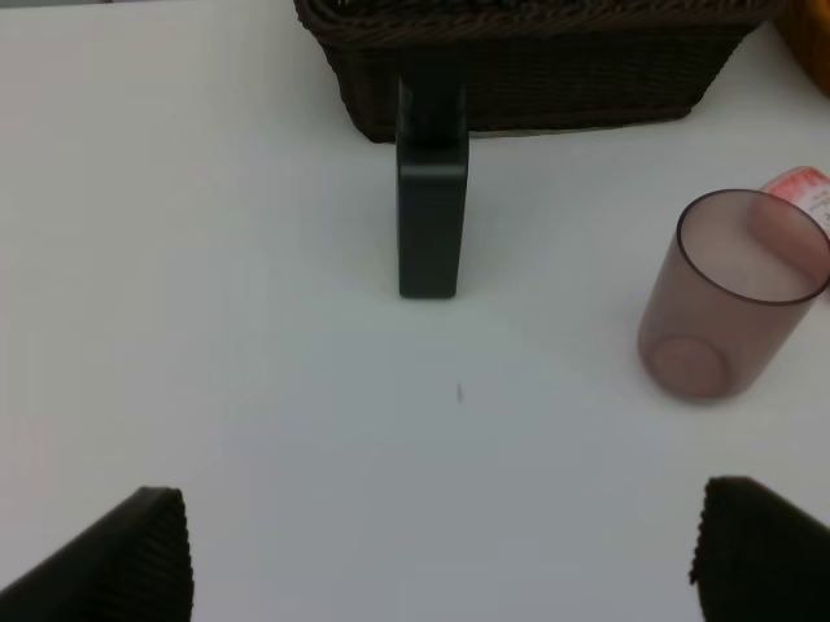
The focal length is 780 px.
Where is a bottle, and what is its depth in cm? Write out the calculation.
Location: (432, 209)
Endpoints: (397, 174), (467, 174)
Apparent size = 467 - 397 = 70 px
Real size ≈ 3.3 cm
Depth = focal length · real size / apparent size = 780 · 3.3 / 70 = 36.8 cm
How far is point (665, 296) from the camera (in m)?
0.38
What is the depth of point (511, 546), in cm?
36.5
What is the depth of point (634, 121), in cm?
53.6
